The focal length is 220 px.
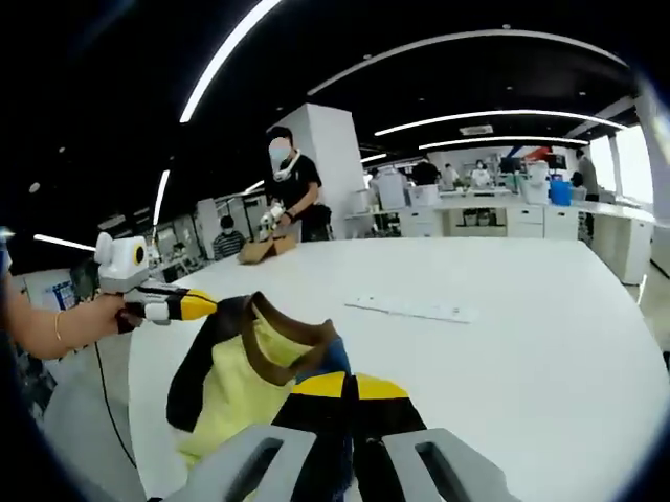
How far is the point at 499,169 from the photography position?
4.077 meters

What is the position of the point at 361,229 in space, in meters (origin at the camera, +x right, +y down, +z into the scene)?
(0.255, -0.585, 3.189)

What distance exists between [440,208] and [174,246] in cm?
607.7

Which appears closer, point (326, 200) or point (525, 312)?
point (525, 312)

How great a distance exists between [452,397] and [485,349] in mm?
106

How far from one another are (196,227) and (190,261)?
41.13 inches

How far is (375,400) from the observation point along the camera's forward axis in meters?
0.079

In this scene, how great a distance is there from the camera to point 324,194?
111.76 inches

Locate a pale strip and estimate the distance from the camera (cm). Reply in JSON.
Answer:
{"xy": [406, 307], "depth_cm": 45.4}

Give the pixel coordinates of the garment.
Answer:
(236, 381)

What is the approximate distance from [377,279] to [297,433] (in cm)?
59.1

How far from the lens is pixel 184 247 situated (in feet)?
15.829

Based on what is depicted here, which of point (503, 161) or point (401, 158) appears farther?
point (401, 158)

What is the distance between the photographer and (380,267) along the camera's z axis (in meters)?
0.726

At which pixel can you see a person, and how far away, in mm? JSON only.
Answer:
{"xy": [294, 200], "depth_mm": 1581}

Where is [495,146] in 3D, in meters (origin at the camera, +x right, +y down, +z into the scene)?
(3.919, -3.187, 4.102)

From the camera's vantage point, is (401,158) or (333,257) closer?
(333,257)

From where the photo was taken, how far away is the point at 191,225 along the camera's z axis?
494.6 cm

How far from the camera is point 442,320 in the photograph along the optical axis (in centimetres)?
38.2

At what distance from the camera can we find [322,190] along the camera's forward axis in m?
2.828
